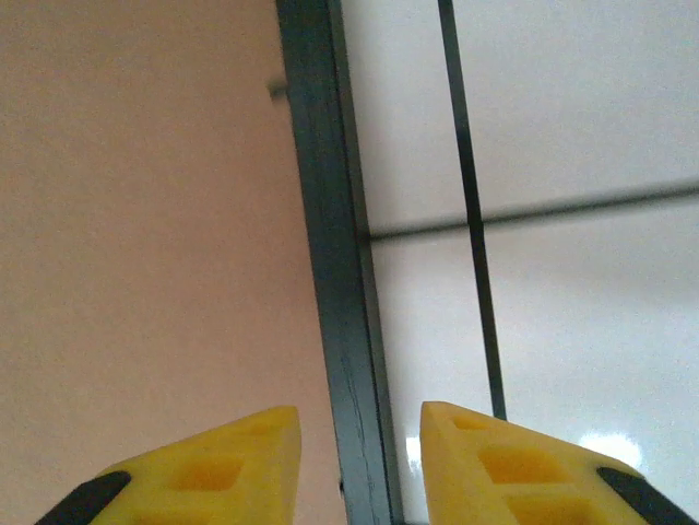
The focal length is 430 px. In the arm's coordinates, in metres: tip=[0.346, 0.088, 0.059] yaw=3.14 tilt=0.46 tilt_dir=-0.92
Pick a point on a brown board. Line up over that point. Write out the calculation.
Brown board: at (143, 219)
Where the gripper would land: (399, 359)
Offset right in the image ≈ -0.094 m
Offset up in the image ≈ 0.047 m
Image right, in the arm's axes = (cos(yaw), sin(yaw)) = (cos(3.14), sin(3.14)) = (-1.000, 0.002)
Image up, in the arm's axes = (-sin(yaw), cos(yaw)) = (-0.002, -1.000)
Move = offset right * image right + offset up * image up = -0.094 * (-1.000, 0.002) + 0.047 * (-0.002, -1.000) = (0.094, -0.047) m
New position = tip + move = (0.346, 0.088) + (0.094, -0.047) = (0.440, 0.041) m
Length of the move = sqrt(0.094^2 + (-0.047)^2) = 0.105 m
Lined up before moving (within 0.02 m)? 0.105 >= 0.02, so no
